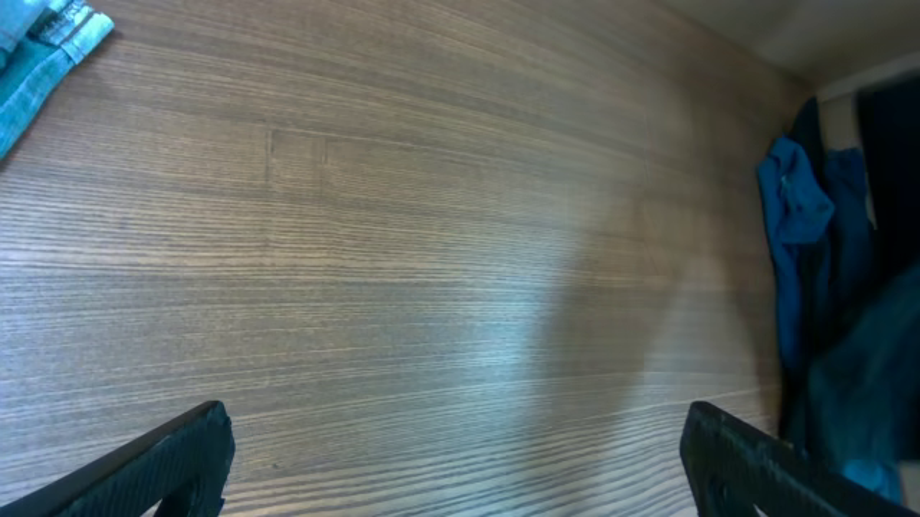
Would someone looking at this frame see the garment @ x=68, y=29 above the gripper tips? yes
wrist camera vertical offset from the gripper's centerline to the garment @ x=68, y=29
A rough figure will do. 74 mm up
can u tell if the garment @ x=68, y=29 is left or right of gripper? left
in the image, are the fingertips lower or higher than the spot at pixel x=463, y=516 higher
